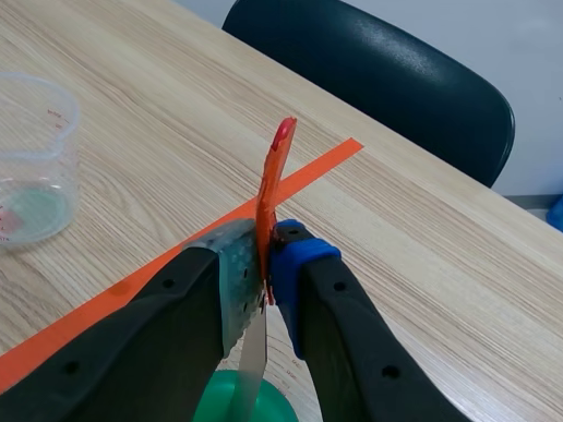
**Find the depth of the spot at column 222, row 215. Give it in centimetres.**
Looks like 35.7 cm.

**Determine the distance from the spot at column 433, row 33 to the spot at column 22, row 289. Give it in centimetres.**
Straight line: 102.9 cm.

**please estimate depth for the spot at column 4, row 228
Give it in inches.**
Its depth is about 10.9 in.

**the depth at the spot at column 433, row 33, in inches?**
The spot at column 433, row 33 sits about 40.0 in away.

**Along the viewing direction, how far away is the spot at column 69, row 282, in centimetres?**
The camera is 28.4 cm from the spot at column 69, row 282.

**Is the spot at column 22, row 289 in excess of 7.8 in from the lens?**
Yes

